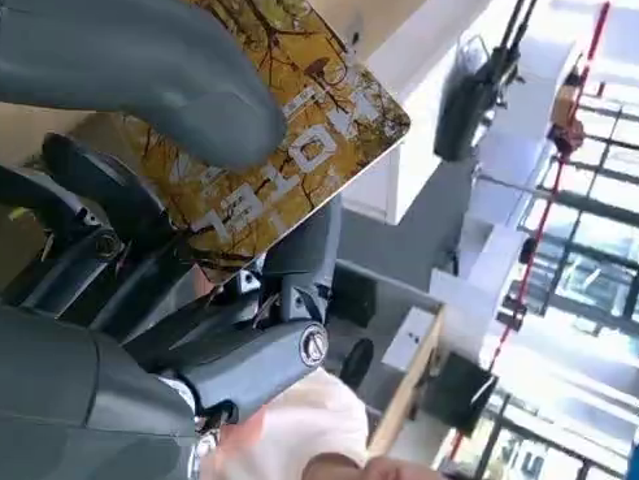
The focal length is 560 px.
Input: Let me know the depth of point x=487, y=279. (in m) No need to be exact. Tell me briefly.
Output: Its depth is about 5.7 metres.
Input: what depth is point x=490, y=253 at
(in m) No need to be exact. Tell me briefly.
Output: The camera is 5.8 metres from point x=490, y=253.
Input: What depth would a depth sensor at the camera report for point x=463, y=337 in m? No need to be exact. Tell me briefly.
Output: Its depth is about 3.1 metres.
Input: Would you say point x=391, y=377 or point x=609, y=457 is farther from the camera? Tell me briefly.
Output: Probably point x=609, y=457.
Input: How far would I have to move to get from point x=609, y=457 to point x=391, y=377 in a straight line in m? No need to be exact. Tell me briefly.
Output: About 3.9 metres.
